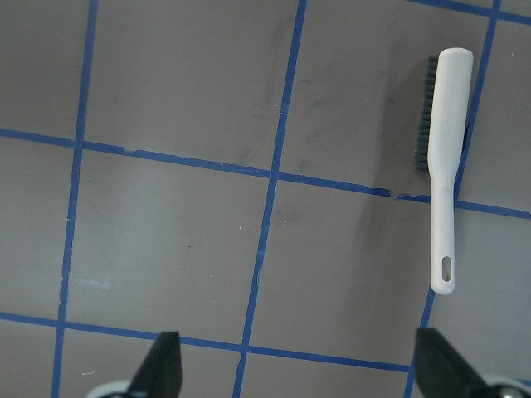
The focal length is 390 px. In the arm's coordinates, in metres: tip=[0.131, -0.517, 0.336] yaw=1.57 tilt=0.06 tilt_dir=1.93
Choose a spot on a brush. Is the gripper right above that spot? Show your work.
Brush: pixel (446, 87)
Spot straight below the gripper: (265, 223)
Error right in the image ≈ 0.205 m
Error up in the image ≈ 0.157 m
Image right, in the arm's axes = (cos(yaw), sin(yaw)) = (cos(1.57), sin(1.57)) = (0.001, 1.000)
Image up, in the arm's axes = (-sin(yaw), cos(yaw)) = (-1.000, 0.001)
Move = error right · image right + error up · image up = 0.205 · (0.001, 1.000) + 0.157 · (-1.000, 0.001) = (-0.157, 0.205) m
New position = tip + move = (0.131, -0.517) + (-0.157, 0.205) = (-0.026, -0.312) m
Length of the move = √((-0.157)² + 0.205²) = 0.258 m
Lined up (within 0.02 m)? 0.258 ≥ 0.02, so no
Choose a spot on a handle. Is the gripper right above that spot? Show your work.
Handle: pixel (443, 252)
Spot straight below the gripper: (265, 223)
Error right in the image ≈ 0.201 m
Error up in the image ≈ -0.030 m
Image right, in the arm's axes = (cos(yaw), sin(yaw)) = (cos(1.57), sin(1.57)) = (0.001, 1.000)
Image up, in the arm's axes = (-sin(yaw), cos(yaw)) = (-1.000, 0.001)
Move = error right · image right + error up · image up = 0.201 · (0.001, 1.000) + (-0.030) · (-1.000, 0.001) = (0.030, 0.201) m
New position = tip + move = (0.131, -0.517) + (0.030, 0.201) = (0.161, -0.316) m
Length of the move = √(0.030² + 0.201²) = 0.203 m
Lined up (within 0.02 m)? 0.203 ≥ 0.02, so no
